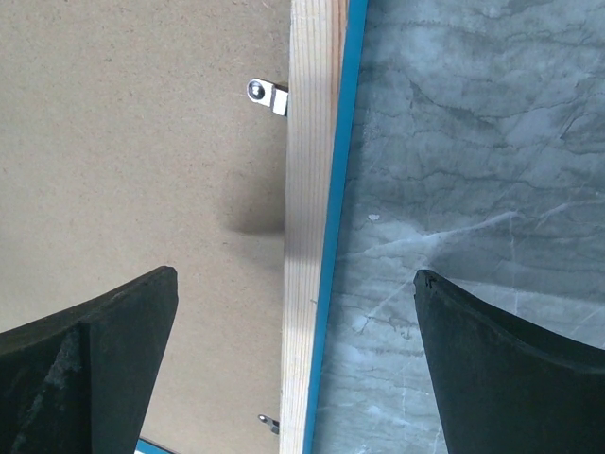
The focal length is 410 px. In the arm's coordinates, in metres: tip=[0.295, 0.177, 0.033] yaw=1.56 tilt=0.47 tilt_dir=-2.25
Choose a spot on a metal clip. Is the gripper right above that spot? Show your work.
Metal clip: pixel (267, 94)
Spot straight below the gripper: (303, 262)
Offset right in the picture ≈ -0.013 m
Offset up in the picture ≈ 0.061 m
Picture right, in the arm's axes = (cos(yaw), sin(yaw)) = (cos(1.56), sin(1.56)) = (0.011, 1.000)
Picture up, in the arm's axes = (-sin(yaw), cos(yaw)) = (-1.000, 0.011)
Move = offset right * picture right + offset up * picture up = -0.013 * (0.011, 1.000) + 0.061 * (-1.000, 0.011) = (-0.061, -0.012) m
Goal = tip + move = (0.295, 0.177) + (-0.061, -0.012) = (0.234, 0.165) m
Distance to move = sqrt((-0.061)^2 + (-0.012)^2) = 0.062 m
Lined up (within 0.02 m)? 0.062 >= 0.02, so no
